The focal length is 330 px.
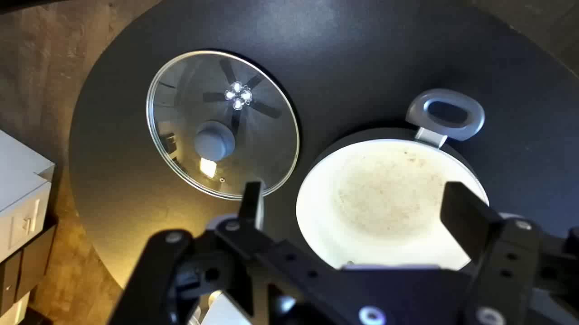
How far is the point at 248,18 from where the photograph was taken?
0.454m

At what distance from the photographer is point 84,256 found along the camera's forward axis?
2.183m

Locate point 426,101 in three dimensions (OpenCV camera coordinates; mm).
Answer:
(153, -71, 375)

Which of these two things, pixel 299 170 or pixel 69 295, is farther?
pixel 69 295

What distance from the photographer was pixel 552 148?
16.89 inches

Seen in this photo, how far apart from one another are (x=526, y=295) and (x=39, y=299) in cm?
343.5

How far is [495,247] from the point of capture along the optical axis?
98mm

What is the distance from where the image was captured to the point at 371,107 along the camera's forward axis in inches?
18.38

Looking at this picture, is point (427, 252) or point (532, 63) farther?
point (427, 252)

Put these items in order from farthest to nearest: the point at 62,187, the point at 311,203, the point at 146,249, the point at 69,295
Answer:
1. the point at 69,295
2. the point at 62,187
3. the point at 311,203
4. the point at 146,249

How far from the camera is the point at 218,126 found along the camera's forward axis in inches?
20.50

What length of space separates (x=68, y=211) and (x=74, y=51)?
0.991m

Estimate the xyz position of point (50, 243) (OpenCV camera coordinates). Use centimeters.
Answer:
(-153.1, 50.9, 212.1)

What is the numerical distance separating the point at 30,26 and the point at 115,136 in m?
1.340

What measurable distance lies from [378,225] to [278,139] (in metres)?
0.221

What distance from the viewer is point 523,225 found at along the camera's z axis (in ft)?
0.380

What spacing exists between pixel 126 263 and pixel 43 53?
1.296m

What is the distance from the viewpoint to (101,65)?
0.556 metres

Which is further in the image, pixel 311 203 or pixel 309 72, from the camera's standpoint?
pixel 311 203

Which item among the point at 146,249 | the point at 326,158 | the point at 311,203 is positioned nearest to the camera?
the point at 146,249

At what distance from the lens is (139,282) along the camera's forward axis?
8.8 centimetres

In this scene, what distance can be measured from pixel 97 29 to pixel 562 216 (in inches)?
65.12

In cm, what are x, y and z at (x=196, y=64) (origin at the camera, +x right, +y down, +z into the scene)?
(-14.3, -15.1, 50.5)
